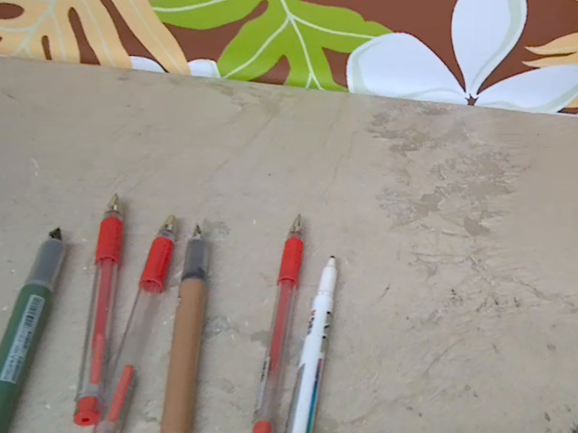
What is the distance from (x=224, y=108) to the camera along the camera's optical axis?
17.34 inches

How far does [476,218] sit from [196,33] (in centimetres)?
28.9

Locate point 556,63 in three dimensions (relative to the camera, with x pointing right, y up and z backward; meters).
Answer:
(0.243, 0.135, -0.454)

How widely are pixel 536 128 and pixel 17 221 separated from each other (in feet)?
1.18

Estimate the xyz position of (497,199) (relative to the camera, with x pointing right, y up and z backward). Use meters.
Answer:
(0.142, 0.012, -0.350)

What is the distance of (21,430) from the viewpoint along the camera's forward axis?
0.801ft

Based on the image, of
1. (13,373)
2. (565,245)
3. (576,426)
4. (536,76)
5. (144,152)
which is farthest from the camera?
(536,76)

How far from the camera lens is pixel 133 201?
0.35 meters

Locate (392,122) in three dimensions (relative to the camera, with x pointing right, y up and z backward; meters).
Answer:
(0.083, 0.070, -0.429)

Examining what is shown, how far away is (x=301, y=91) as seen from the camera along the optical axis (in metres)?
0.47

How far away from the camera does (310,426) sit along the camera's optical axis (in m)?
0.22

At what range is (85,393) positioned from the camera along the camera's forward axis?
247mm

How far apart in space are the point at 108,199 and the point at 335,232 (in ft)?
0.42

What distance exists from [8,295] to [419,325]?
0.19 meters

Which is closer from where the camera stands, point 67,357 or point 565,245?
point 67,357

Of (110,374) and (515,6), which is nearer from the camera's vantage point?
(110,374)

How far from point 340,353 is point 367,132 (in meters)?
0.20

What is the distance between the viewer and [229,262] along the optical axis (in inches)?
12.24

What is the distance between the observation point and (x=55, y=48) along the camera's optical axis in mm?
529

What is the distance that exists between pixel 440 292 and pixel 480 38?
10.57 inches

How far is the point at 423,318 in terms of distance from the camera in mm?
273

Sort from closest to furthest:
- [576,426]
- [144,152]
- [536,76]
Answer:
[576,426]
[144,152]
[536,76]

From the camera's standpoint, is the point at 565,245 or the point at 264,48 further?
the point at 264,48
